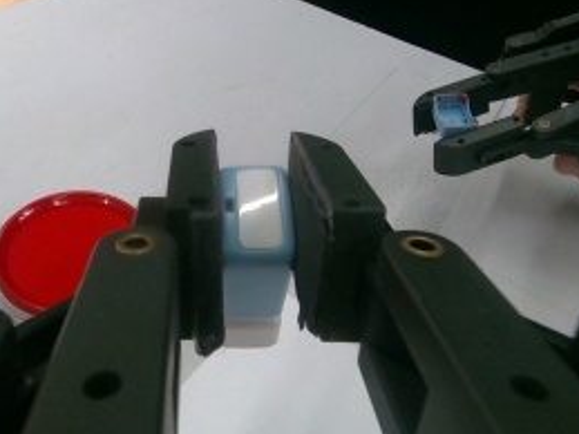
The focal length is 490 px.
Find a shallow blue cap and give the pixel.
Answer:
[454, 115]

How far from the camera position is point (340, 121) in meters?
0.368

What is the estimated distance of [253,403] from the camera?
7.99 inches

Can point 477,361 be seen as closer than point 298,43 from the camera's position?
Yes

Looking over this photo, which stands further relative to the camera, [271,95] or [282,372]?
[271,95]

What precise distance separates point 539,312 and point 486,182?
106mm

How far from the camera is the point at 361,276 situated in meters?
0.088

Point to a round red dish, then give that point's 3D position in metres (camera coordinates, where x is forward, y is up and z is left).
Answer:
(57,247), at (0.216, -0.014, 0.110)

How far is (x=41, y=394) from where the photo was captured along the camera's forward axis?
0.048 metres

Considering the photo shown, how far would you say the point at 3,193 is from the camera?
24.4cm

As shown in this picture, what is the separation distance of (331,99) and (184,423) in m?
0.274

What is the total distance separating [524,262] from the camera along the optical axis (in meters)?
0.308

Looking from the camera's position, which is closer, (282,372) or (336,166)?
(336,166)

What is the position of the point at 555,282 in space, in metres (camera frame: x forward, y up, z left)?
(0.302, -0.038, -0.151)

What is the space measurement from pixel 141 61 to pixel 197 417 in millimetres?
278

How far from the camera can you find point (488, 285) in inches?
2.90

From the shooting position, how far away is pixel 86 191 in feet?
0.784

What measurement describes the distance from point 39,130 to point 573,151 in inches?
11.44

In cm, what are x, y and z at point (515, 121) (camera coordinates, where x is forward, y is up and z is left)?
(24.6, 4.5, -10.5)
